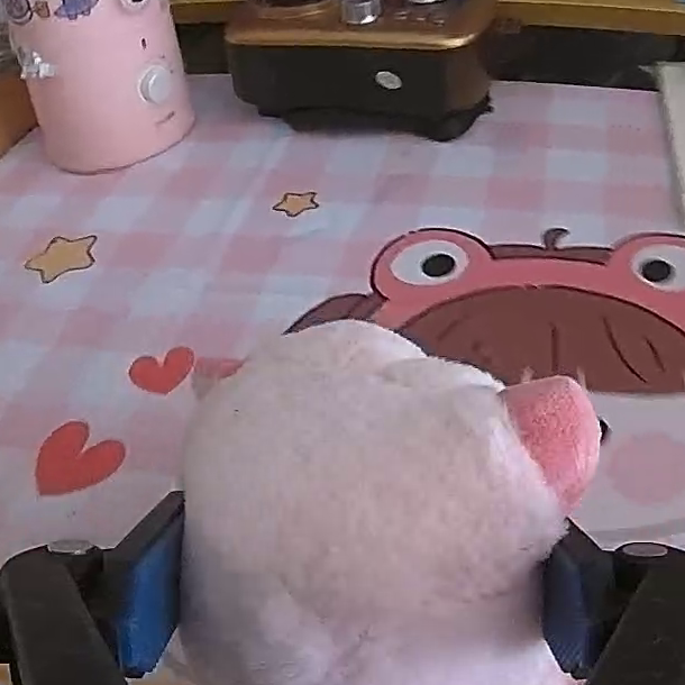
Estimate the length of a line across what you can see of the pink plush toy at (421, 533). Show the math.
Physical size ≈ 5.3 cm
Edge pixels: (186, 525), (557, 539)
Size in the image = √((557 − 186)² + (539 − 525)²) = 371 px
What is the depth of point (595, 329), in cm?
28.9
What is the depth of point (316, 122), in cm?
42.5
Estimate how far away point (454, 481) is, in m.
0.109
